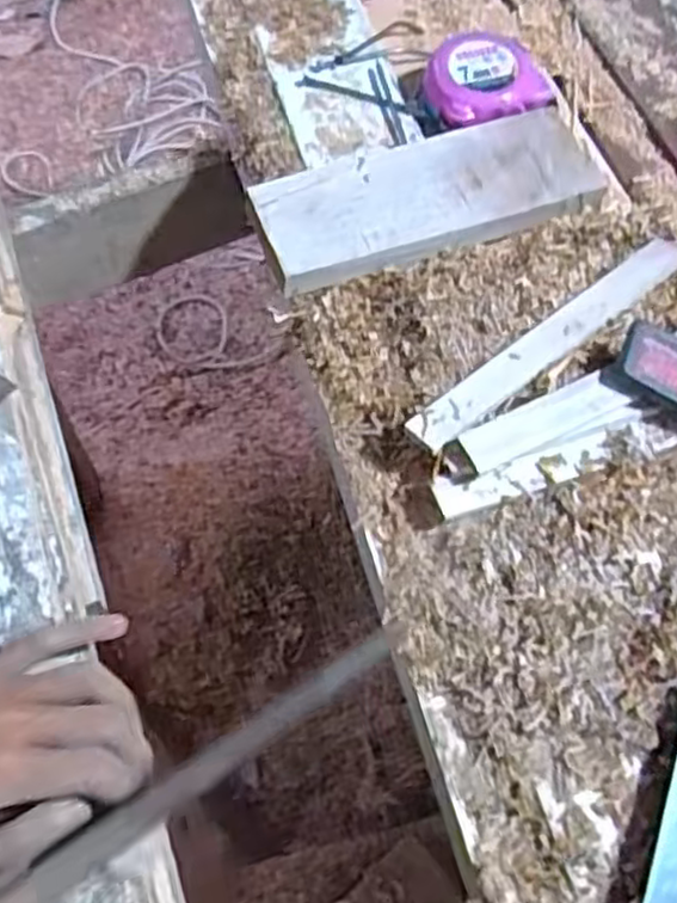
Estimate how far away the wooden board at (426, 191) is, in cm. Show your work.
Endpoints: (266, 243), (586, 152)
Physical span: about 22.0 cm
Span in the image = sqrt((586 - 266)^2 + (243 - 152)^2) = 333 px
Focal length: about 820 px
Depth = focal length * physical span / span in the image = 820 * 22.0 / 333 = 54.2 cm
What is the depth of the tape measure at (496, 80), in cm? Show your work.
Endpoints: (420, 96), (555, 96)
Physical span: about 9.9 cm
Span in the image = 555 - 420 = 135 px
Depth = focal length * physical span / span in the image = 820 * 9.9 / 135 = 60.1 cm
